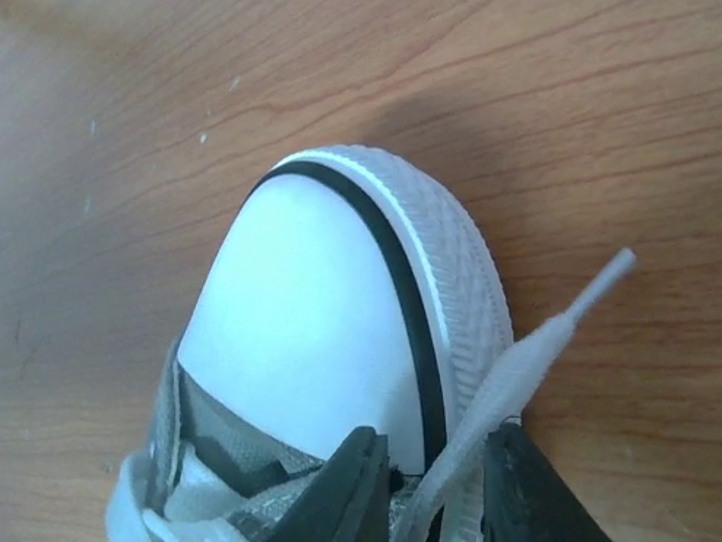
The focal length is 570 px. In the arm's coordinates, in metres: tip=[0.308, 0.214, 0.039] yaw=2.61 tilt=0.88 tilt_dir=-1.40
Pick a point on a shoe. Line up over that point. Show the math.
Shoe: at (350, 311)
Where the gripper would land: (436, 455)
Offset right in the picture ≈ -0.013 m
Offset up in the picture ≈ 0.025 m
Picture right, in the arm's axes = (cos(yaw), sin(yaw)) = (cos(2.61), sin(2.61)) = (-0.862, 0.507)
Picture up, in the arm's axes = (-sin(yaw), cos(yaw)) = (-0.507, -0.862)
Move = offset right × picture right + offset up × picture up = -0.013 × (-0.862, 0.507) + 0.025 × (-0.507, -0.862) = (-0.001, -0.028) m
Target = tip + move = (0.308, 0.214) + (-0.001, -0.028) = (0.307, 0.186) m
Length of the move = √((-0.001)² + (-0.028)²) = 0.028 m
Lined up before moving (within 0.02 m)? 0.028 ≥ 0.02, so no
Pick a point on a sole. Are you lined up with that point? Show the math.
Sole: at (440, 238)
Where the gripper would land: (436, 455)
Offset right in the picture ≈ 0.000 m
Offset up in the picture ≈ 0.038 m
Picture right, in the arm's axes = (cos(yaw), sin(yaw)) = (cos(2.61), sin(2.61)) = (-0.862, 0.507)
Picture up, in the arm's axes = (-sin(yaw), cos(yaw)) = (-0.507, -0.862)
Move = offset right × picture right + offset up × picture up = 0.000 × (-0.862, 0.507) + 0.038 × (-0.507, -0.862) = (-0.019, -0.033) m
Target = tip + move = (0.308, 0.214) + (-0.019, -0.033) = (0.289, 0.181) m
Length of the move = √((-0.019)² + (-0.033)²) = 0.038 m
Lined up (within 0.02 m)? 0.038 ≥ 0.02, so no
